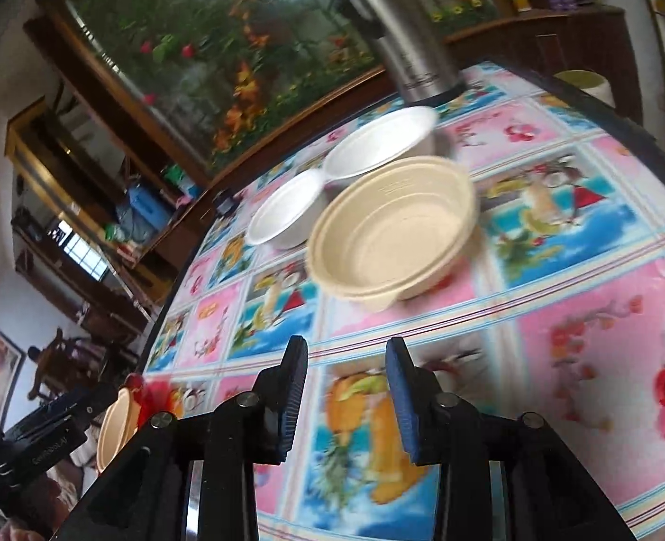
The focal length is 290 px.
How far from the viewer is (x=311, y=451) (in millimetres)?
175

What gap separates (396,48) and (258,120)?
3.617 ft

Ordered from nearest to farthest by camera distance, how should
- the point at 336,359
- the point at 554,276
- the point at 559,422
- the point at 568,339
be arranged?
the point at 559,422, the point at 568,339, the point at 554,276, the point at 336,359

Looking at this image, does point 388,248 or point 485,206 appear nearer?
point 485,206

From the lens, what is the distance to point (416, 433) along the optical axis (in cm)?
6.8

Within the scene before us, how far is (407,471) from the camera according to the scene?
130 millimetres

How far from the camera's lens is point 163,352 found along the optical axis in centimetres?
44.1

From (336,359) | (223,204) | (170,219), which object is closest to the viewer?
(336,359)

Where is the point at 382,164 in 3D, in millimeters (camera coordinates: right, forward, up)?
(46, 256, 99)

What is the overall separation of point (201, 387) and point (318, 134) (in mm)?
587

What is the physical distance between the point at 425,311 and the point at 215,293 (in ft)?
1.15

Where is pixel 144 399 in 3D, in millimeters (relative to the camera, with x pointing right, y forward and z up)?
(-251, 301, -169)

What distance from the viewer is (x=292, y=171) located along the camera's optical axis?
1.934ft

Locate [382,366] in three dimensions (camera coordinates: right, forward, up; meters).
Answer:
(0.034, 0.190, -0.065)

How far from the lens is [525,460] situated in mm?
50

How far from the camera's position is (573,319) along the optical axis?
0.406 feet

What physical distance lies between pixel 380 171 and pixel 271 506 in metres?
0.29

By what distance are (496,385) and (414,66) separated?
44.9 cm

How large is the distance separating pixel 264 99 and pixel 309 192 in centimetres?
111.6

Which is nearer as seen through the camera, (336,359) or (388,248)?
(336,359)

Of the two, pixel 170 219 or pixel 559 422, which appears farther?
pixel 170 219

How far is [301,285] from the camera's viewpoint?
1.004 ft

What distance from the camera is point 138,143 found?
1.34 meters
